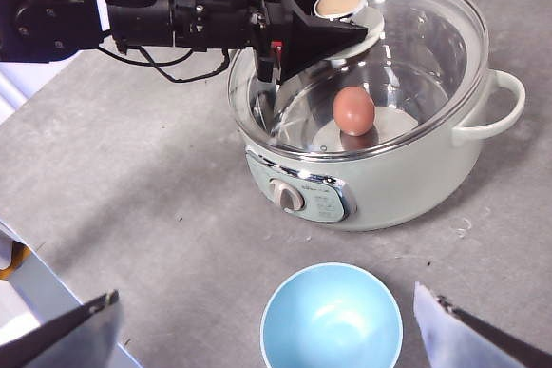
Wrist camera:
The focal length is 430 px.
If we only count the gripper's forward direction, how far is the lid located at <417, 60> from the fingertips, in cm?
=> 36.6 cm
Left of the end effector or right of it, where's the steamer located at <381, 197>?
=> right
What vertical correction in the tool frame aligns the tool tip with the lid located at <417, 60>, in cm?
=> 6.5 cm up
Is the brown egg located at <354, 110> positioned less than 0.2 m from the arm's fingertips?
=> no
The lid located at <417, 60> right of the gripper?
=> yes
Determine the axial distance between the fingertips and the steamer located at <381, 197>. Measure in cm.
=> 24.7 cm
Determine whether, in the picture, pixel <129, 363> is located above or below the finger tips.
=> below
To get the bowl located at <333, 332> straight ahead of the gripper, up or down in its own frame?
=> down
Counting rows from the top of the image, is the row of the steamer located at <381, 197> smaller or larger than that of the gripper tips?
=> smaller
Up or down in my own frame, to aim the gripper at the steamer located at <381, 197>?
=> down
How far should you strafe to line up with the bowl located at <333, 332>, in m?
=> 0.056 m right
